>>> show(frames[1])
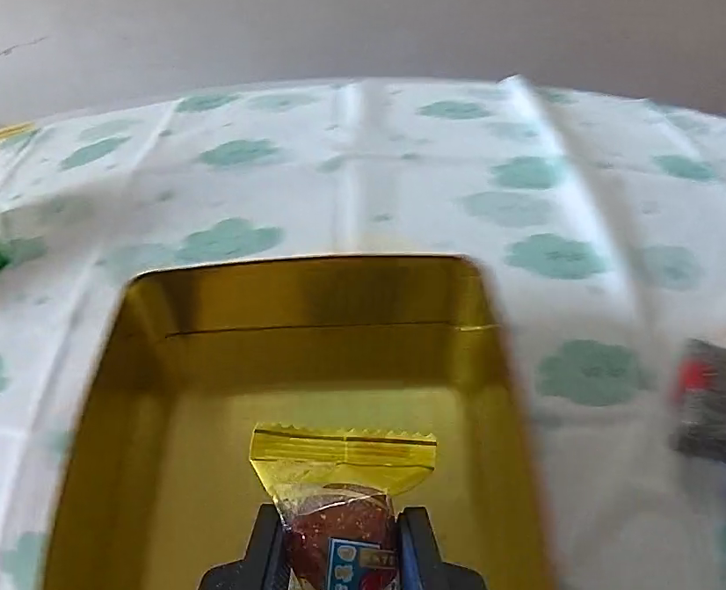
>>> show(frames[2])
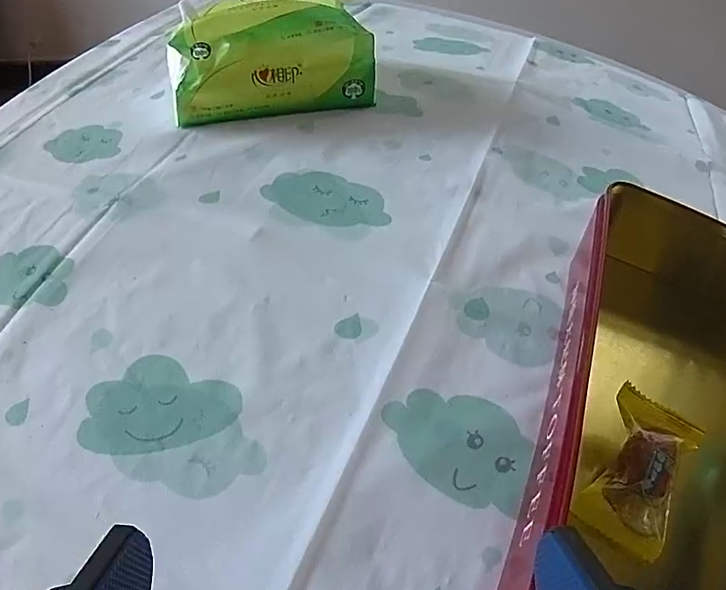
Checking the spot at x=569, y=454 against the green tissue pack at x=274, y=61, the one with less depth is the spot at x=569, y=454.
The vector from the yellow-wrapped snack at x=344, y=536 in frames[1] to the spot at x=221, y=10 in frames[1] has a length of 1190 mm.
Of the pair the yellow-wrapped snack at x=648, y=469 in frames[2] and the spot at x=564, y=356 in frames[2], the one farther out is the spot at x=564, y=356 in frames[2].
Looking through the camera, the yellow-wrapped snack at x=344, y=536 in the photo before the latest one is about 105 mm away.
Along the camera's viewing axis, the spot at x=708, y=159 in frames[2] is 376 mm out.
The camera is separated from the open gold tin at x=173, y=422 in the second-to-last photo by 249 mm.
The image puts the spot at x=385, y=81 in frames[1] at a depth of 536 mm.
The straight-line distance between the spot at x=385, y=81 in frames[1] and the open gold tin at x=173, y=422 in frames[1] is 421 mm.
